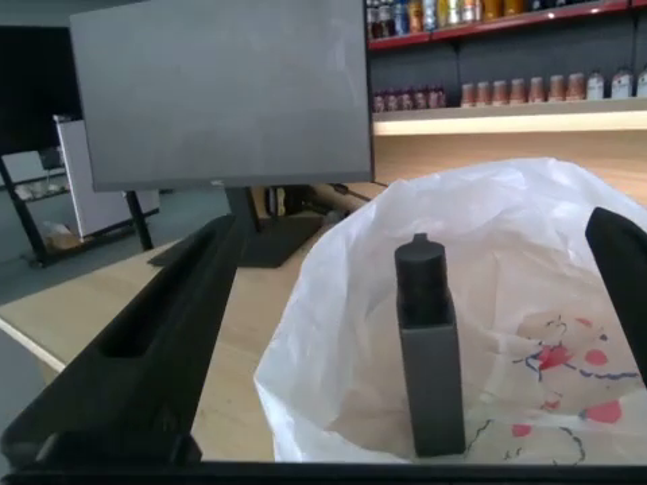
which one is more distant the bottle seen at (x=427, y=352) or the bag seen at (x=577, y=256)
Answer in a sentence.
In this photo, of the bottle seen at (x=427, y=352) and the bag seen at (x=577, y=256), the more distant one is the bag.
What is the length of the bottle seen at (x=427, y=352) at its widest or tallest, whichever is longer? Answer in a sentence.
In the real world, the longest dimension of the bottle seen at (x=427, y=352) is about 15cm.
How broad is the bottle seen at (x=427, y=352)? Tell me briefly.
The bottle seen at (x=427, y=352) measures 3cm across.
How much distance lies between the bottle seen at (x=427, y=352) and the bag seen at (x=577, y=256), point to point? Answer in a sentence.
The real-world distance between the bottle seen at (x=427, y=352) and the bag seen at (x=577, y=256) is approximately 16cm.
